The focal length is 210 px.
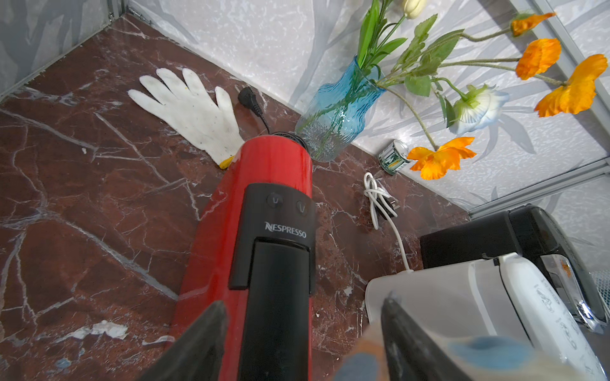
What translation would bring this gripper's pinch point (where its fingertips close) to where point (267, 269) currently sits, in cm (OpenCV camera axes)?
(-2.3, -0.3, 4.1)

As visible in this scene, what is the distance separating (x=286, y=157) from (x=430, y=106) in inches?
20.31

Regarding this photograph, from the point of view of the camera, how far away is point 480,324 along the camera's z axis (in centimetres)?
25.5

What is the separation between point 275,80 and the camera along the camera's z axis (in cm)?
53.3

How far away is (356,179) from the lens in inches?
21.83

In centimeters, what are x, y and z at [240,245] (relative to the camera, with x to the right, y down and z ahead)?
(-4.3, 3.5, 14.4)

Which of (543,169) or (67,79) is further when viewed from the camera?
(543,169)

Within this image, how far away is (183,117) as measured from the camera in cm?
37.3

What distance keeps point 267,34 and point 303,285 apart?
0.490 metres

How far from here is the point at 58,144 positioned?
10.81 inches

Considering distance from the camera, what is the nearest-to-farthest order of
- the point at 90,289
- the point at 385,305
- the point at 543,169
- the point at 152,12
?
the point at 385,305
the point at 90,289
the point at 152,12
the point at 543,169

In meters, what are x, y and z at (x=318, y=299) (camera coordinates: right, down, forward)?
(0.025, 0.174, 0.361)

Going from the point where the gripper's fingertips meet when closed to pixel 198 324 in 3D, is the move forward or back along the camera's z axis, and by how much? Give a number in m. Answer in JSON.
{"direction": "back", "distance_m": 0.018}

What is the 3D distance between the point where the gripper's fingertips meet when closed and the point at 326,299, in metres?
0.305

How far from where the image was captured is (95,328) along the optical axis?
0.224 meters

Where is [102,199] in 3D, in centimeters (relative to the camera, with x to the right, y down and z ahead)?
(-25.8, 1.2, 27.3)

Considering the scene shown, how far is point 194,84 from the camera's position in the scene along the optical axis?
0.417 meters

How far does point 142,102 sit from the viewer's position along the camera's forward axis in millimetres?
350

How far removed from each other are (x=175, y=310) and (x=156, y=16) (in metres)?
0.532

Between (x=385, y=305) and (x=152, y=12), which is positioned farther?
(x=152, y=12)

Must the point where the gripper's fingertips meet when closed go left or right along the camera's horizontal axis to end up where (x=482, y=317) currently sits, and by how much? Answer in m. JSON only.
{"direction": "right", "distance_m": 0.214}

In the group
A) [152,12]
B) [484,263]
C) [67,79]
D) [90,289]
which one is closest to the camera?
[90,289]

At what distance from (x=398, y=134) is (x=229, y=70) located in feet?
1.560

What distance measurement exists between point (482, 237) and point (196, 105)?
0.631 metres

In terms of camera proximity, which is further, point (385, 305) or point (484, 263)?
point (484, 263)

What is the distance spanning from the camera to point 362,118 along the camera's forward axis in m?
0.436

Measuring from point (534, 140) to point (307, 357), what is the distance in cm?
81.2
